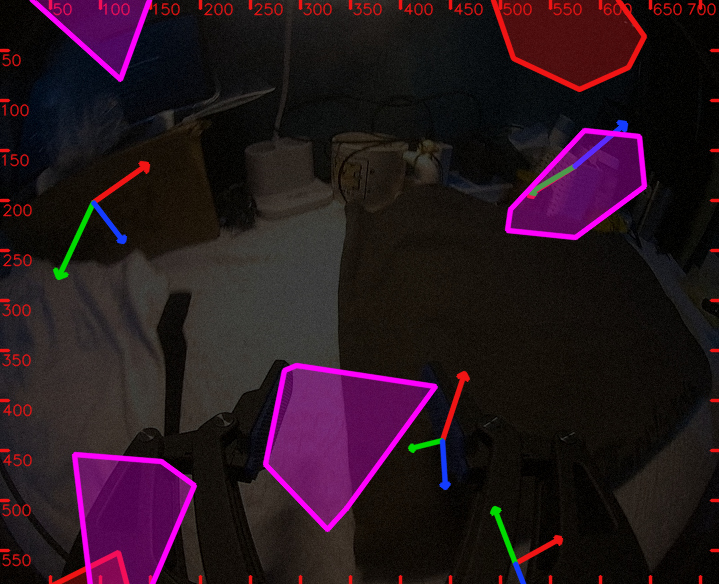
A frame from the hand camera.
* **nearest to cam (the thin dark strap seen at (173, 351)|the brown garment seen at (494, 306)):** the thin dark strap
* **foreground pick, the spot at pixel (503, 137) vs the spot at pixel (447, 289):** the spot at pixel (447, 289)
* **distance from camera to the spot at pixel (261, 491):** 11.4 cm
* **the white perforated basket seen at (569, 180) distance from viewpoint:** 28.8 cm
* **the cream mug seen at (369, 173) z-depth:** 29.3 cm
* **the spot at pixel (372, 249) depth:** 24.9 cm
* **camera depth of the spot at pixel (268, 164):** 29.0 cm
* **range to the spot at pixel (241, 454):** 6.6 cm
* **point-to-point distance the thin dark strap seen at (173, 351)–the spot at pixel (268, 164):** 23.5 cm
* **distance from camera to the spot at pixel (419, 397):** 15.6 cm
